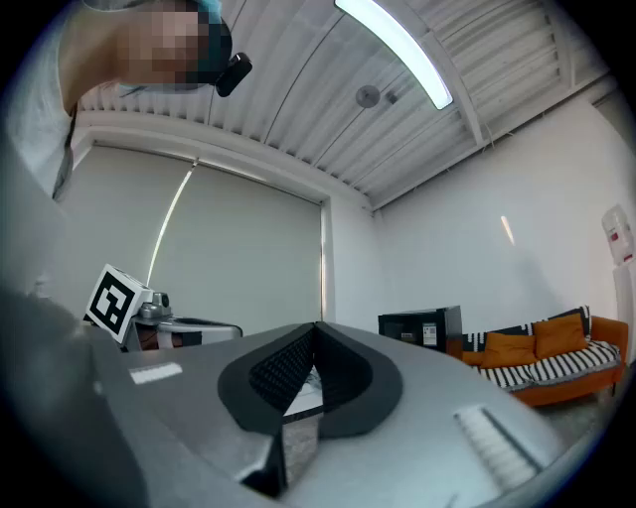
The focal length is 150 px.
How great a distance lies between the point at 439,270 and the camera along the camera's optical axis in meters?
1.741

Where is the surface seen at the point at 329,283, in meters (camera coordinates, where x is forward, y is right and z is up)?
(1.939, 0.165, -0.426)

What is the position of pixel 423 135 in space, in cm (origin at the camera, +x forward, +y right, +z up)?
(154.8, 151.8, 164.5)

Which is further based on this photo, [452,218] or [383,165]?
[383,165]

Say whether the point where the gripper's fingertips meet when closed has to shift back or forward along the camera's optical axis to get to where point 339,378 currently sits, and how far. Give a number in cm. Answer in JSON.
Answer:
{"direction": "back", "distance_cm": 3.5}

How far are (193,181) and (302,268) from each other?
1.836m

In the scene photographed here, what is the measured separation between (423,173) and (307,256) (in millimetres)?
2347

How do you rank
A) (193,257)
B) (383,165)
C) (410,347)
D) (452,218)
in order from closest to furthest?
(410,347) < (193,257) < (452,218) < (383,165)

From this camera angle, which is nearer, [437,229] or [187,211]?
[187,211]

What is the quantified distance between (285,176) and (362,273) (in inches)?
70.85

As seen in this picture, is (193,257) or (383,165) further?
(383,165)

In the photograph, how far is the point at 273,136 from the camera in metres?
1.685

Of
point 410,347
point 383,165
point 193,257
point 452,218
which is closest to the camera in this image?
point 410,347

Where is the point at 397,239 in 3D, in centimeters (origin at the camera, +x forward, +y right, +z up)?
(243.6, 139.8, 19.8)

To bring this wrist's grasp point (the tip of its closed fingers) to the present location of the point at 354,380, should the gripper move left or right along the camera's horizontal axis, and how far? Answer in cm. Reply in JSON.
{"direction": "right", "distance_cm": 2.6}

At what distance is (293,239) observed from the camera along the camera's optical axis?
2.037 meters

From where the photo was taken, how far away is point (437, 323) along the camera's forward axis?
61.4 centimetres

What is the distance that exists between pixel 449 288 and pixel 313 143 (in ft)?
8.837

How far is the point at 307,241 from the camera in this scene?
84.72 inches

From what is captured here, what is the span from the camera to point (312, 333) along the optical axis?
3.85 inches

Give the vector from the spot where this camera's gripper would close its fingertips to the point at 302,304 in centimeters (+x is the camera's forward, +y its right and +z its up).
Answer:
(169.3, -17.0, -61.0)

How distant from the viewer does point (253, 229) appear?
69.63 inches

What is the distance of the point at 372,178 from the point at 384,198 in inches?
19.76

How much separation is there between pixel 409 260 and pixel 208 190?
9.956ft

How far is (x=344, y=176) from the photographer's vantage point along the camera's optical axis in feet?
7.824

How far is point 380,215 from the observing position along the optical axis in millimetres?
2823

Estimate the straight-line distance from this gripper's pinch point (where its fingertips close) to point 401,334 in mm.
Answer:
965
